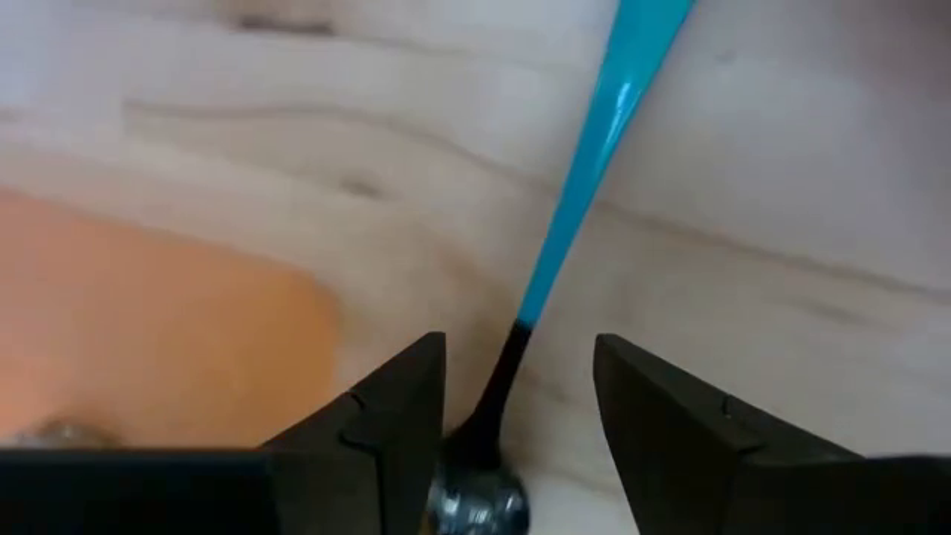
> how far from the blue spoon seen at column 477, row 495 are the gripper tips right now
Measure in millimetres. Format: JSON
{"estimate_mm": 44}
